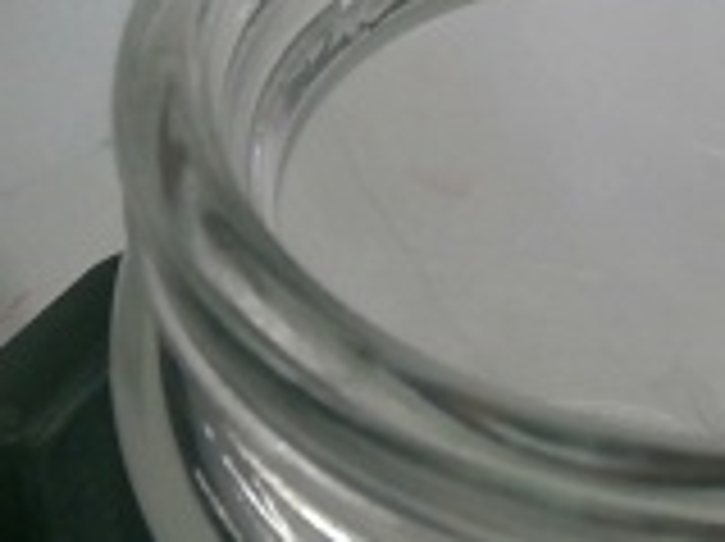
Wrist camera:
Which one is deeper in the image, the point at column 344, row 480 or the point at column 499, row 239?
The point at column 499, row 239
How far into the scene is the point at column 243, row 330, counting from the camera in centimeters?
7.6 centimeters
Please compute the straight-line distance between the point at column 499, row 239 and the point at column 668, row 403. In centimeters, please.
5.7 centimeters
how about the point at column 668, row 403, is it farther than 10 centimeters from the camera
Yes
